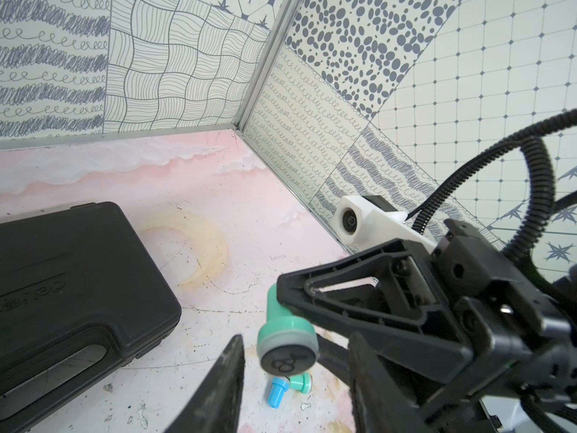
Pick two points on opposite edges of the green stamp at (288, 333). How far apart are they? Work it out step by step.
True size ~ 2.4 cm
Edges: (261, 327), (317, 340)
Apparent size = sqrt((317 - 261)**2 + (340 - 327)**2) = 57 px
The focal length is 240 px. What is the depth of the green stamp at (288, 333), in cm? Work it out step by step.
Depth = focal length * true size / apparent size = 240 * 2.4 / 57 = 10.1 cm
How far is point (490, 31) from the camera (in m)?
0.46
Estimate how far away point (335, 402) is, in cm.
39.3
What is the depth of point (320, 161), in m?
0.73
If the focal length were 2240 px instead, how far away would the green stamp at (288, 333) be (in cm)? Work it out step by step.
Depth = focal length * true size / apparent size = 2240 * 2.4 / 57 = 94.3 cm
